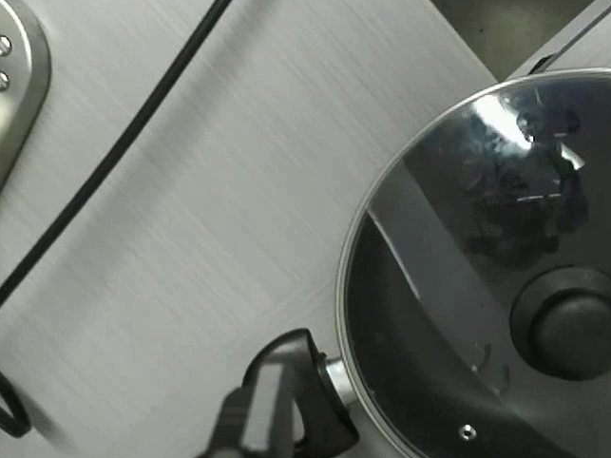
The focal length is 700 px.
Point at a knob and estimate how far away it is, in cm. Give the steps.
Position in the image: (569, 325)
Opposite edges: (570, 267), (570, 379)
Span in pixels = 379 - 267 = 112 px
True span ≈ 5.7 cm
Depth = focal length × true span / span in pixels = 700 × 5.7 / 112 = 35.6 cm
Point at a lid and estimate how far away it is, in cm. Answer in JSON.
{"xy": [582, 251], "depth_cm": 41.1}
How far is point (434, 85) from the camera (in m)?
0.470
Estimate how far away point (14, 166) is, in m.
0.530
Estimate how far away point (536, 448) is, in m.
0.462
